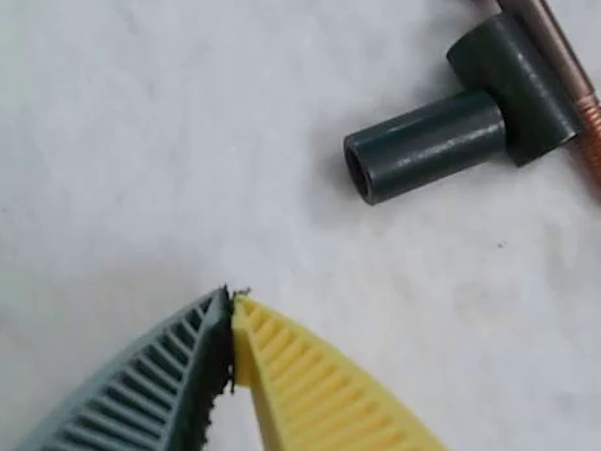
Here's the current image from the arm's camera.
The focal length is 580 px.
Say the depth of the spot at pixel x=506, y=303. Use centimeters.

15.7 cm

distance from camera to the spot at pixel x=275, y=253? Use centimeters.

16.1 cm

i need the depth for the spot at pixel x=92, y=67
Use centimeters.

16.7 cm

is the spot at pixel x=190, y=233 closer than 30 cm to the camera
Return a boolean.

true

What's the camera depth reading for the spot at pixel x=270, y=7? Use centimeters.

17.0 cm

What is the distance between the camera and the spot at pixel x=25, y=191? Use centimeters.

16.3 cm

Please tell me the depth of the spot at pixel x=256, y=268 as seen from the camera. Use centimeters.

16.0 cm

